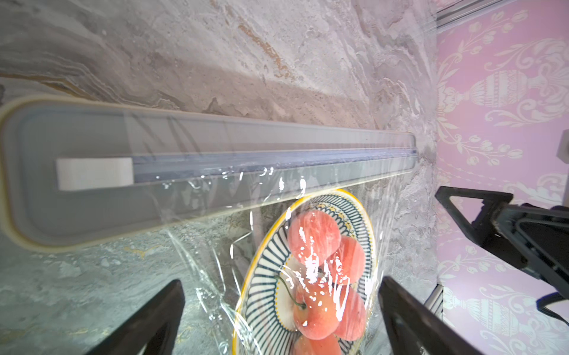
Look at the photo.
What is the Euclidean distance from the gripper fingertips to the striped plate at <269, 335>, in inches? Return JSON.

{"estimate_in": 5.4}

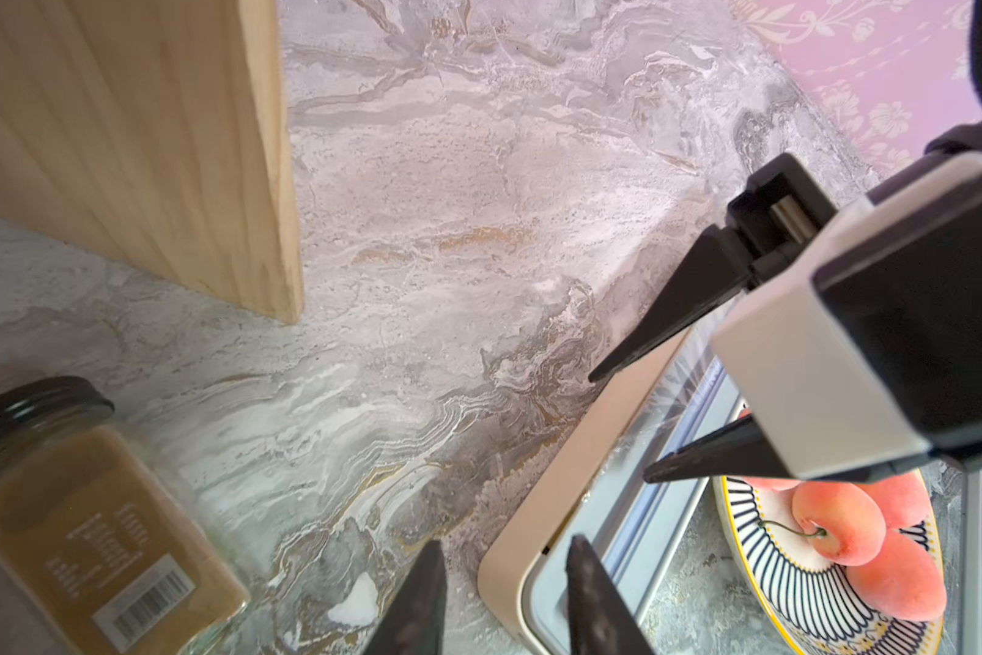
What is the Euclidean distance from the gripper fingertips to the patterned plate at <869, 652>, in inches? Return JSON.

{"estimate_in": 12.5}

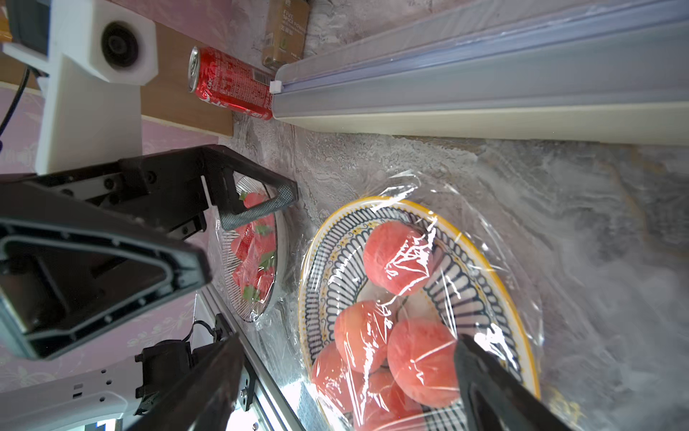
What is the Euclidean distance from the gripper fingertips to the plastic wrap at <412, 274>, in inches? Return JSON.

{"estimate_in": 3.2}

